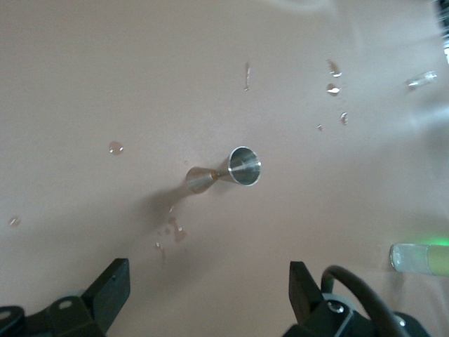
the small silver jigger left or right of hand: right
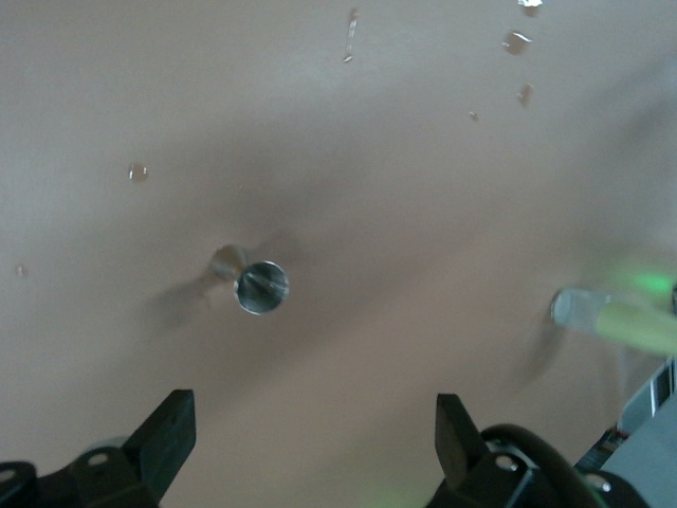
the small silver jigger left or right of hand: left
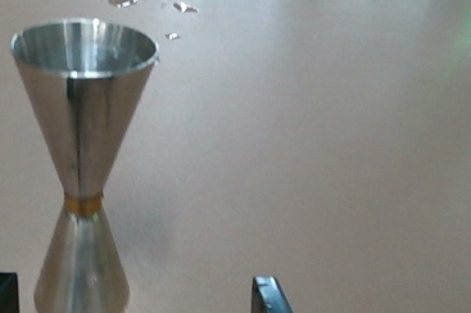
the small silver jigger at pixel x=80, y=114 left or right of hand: left
